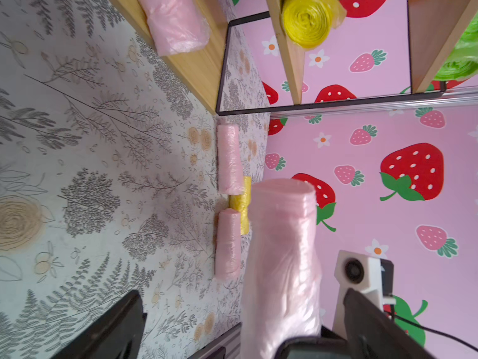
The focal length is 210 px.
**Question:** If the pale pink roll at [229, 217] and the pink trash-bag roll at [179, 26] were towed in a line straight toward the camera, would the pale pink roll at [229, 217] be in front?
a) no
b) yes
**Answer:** a)

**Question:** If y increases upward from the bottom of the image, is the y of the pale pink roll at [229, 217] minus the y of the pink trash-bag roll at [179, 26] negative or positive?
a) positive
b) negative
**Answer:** b)

